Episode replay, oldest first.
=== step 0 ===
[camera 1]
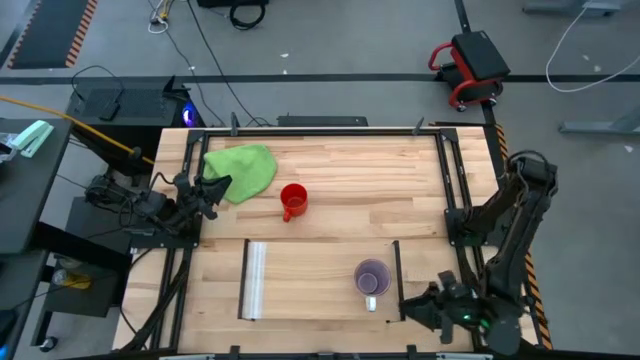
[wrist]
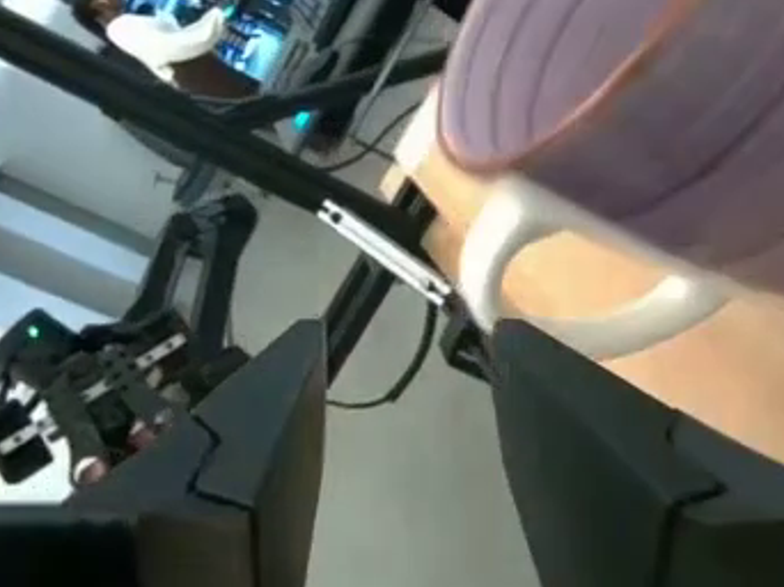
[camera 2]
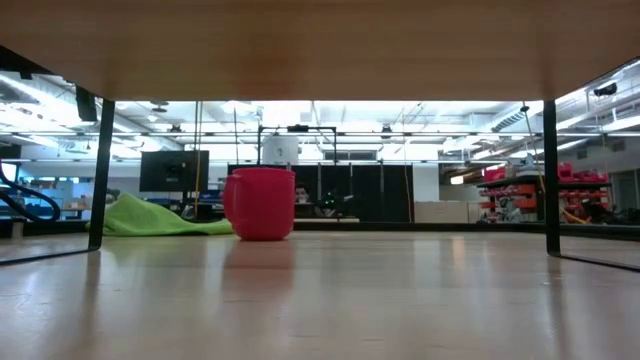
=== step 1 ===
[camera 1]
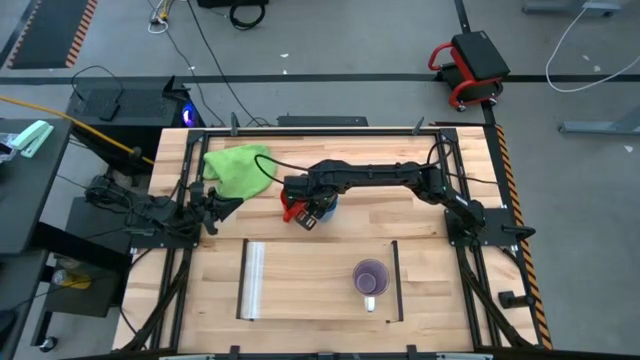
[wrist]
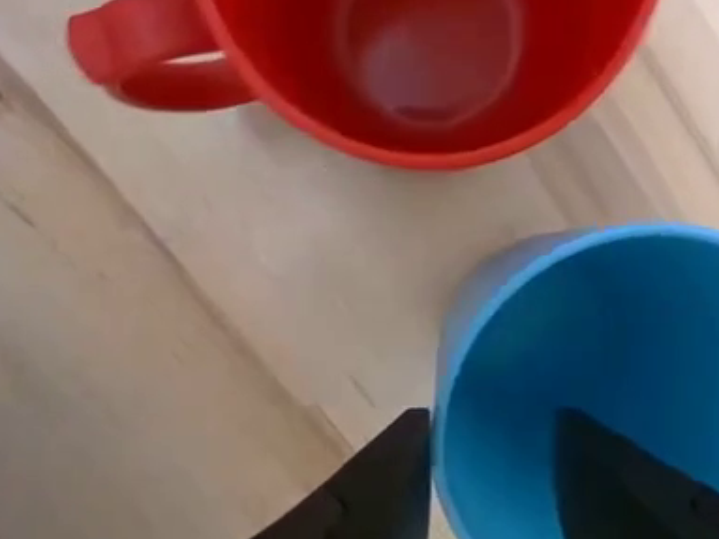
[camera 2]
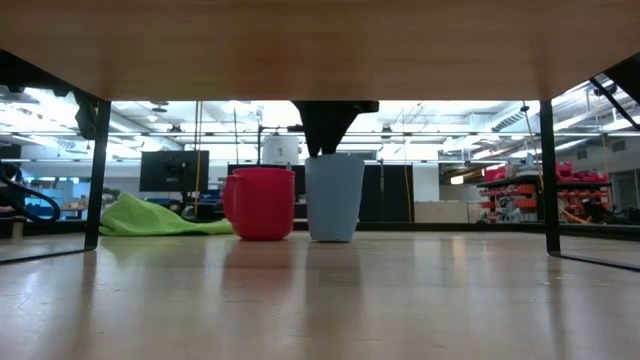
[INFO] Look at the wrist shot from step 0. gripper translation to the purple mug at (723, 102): 5.0 cm right, then 3.1 cm up, then 2.4 cm forward
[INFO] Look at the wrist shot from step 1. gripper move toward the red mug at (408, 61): 2.2 cm left, then 6.7 cm up, then 11.8 cm forward
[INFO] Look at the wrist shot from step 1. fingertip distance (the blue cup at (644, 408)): 7.5 cm
